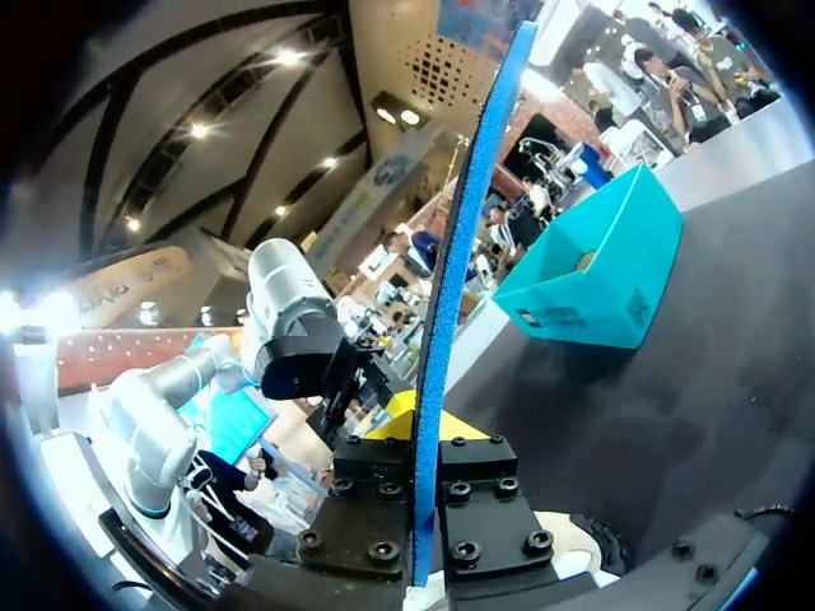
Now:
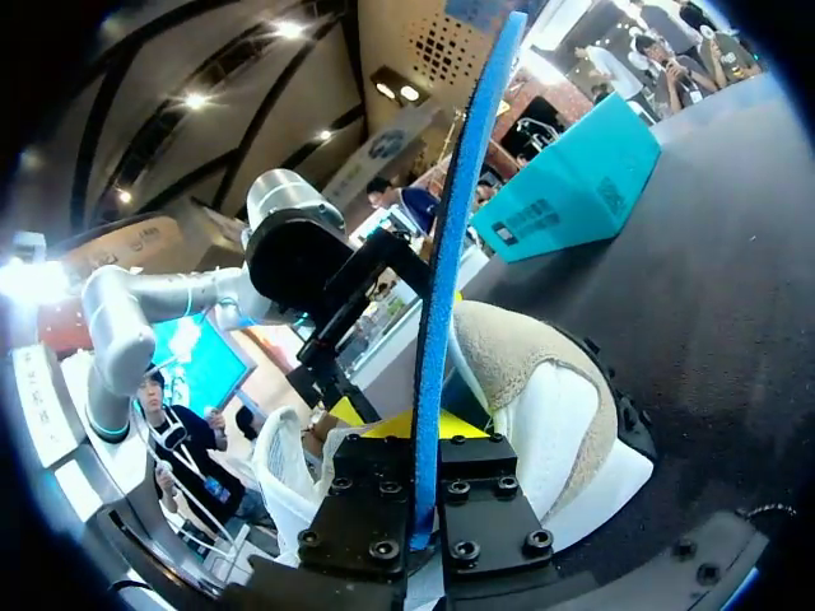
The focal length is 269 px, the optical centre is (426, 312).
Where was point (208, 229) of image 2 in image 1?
[218, 260]
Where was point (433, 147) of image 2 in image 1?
[437, 170]
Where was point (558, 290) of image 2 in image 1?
[580, 401]
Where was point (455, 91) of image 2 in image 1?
[454, 112]
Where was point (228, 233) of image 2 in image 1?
[238, 264]
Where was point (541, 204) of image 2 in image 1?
[569, 310]
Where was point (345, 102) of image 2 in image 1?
[348, 128]
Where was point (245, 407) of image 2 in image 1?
[265, 446]
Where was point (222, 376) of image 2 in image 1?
[244, 425]
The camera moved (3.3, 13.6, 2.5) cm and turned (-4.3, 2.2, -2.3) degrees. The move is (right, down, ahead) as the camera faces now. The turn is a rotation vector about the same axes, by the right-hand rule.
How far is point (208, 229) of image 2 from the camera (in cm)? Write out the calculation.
Same point in image 1: (218, 260)
Lens distortion: too large to triangulate
Depth ≈ 382.0 cm
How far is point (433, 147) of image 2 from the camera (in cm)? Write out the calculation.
Same point in image 1: (437, 170)
Lens distortion: too large to triangulate
Depth ≈ 584.2 cm
